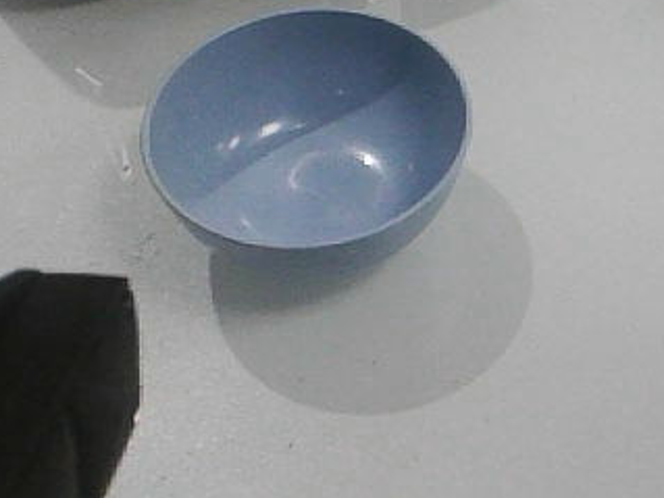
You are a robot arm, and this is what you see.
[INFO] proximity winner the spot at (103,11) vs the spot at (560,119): the spot at (560,119)
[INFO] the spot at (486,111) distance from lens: 19.4 in
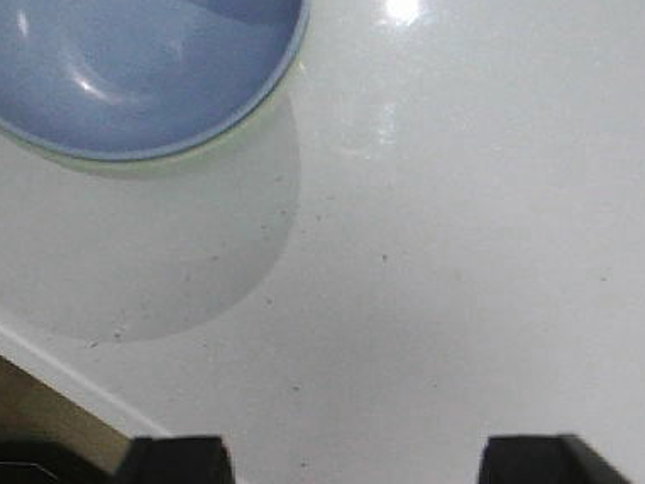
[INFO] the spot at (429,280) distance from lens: 13.3 in
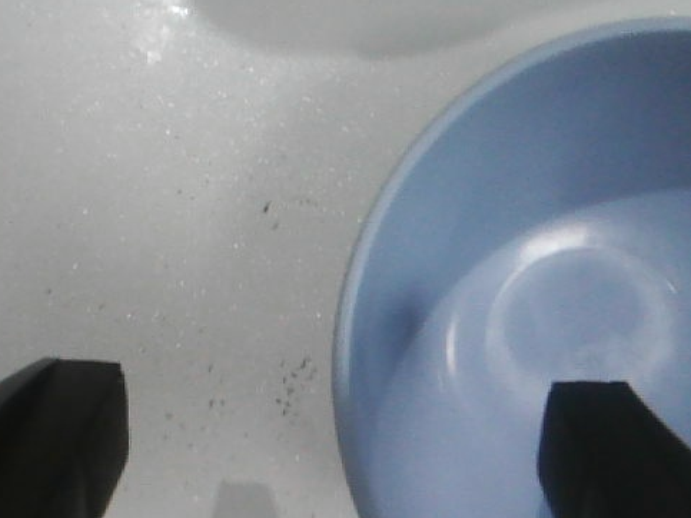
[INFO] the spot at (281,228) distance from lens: 7.7 in
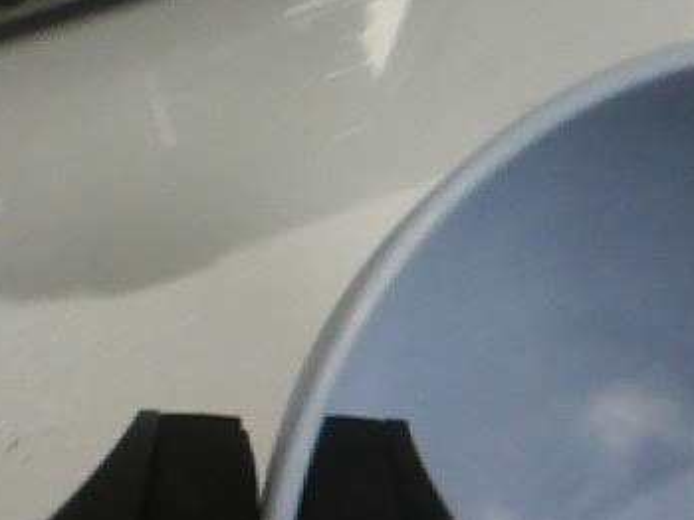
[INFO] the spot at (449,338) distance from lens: 5.9 in
